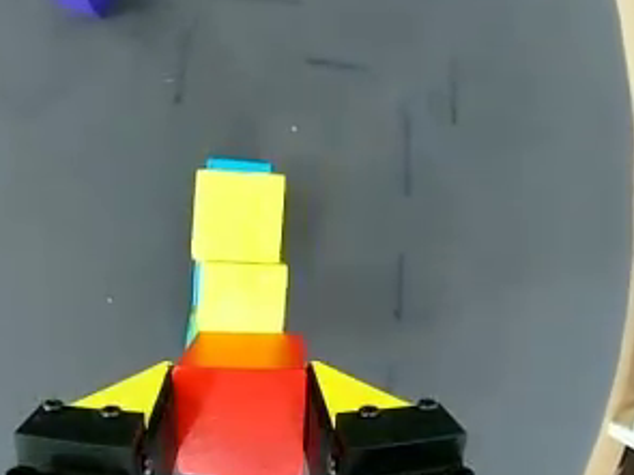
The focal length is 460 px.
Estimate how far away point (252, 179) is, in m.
0.154
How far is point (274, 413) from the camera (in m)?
0.090
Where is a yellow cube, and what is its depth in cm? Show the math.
Position in the image: (239, 207)
Edge pixels: (194, 215), (282, 219)
Span in the image = √((282 - 194)² + (219 - 215)²) = 88 px
Physical span ≈ 3.0 cm
Distance = focal length · physical span / span in the image = 460 · 3.0 / 88 = 15.7 cm
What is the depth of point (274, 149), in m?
0.245
